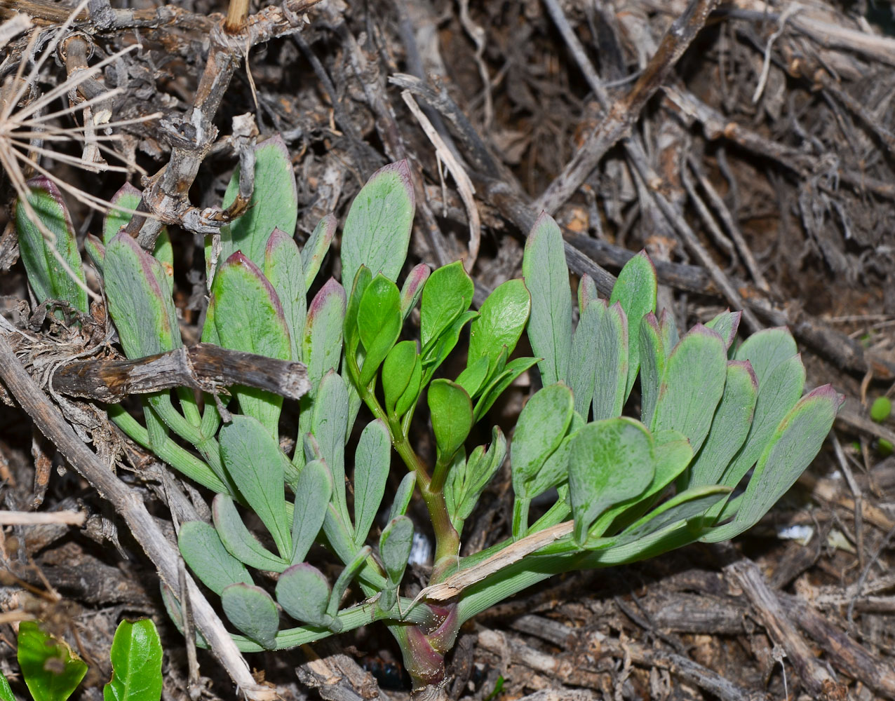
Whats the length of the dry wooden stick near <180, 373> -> Roughly 2.0 inches at its longest.
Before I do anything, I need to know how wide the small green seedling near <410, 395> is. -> About 5.8 inches across.
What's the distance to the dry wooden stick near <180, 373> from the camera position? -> Close to 8.8 inches.
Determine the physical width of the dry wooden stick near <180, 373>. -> That'd be about 0.3 inches.
